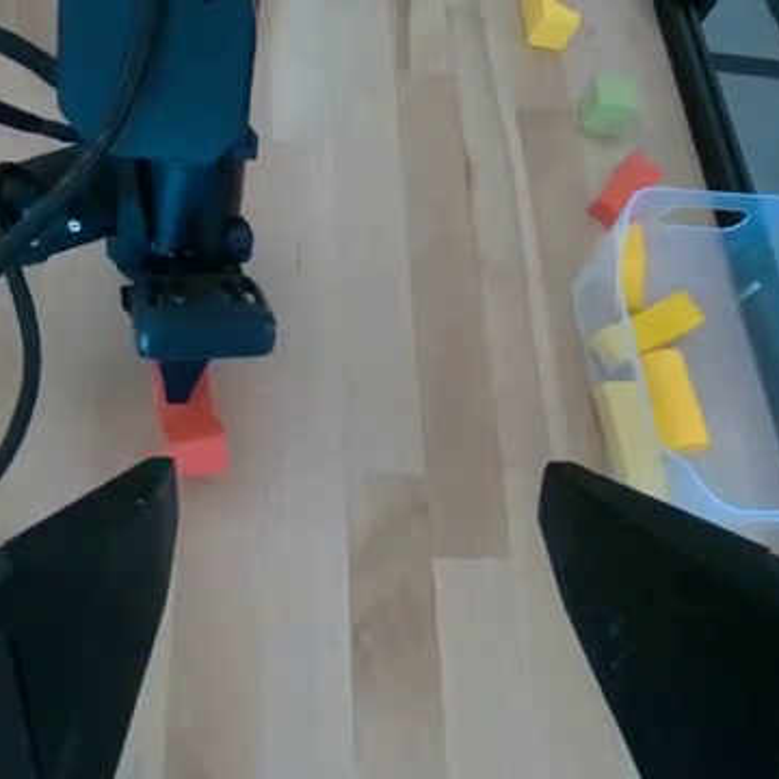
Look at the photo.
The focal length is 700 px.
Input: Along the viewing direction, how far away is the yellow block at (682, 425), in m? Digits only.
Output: 0.417
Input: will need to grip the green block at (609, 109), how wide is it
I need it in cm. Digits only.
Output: 4.2
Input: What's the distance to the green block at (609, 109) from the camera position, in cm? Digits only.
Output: 53.5
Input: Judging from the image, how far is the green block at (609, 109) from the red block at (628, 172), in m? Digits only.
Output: 0.057
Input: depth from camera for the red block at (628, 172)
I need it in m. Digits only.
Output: 0.519
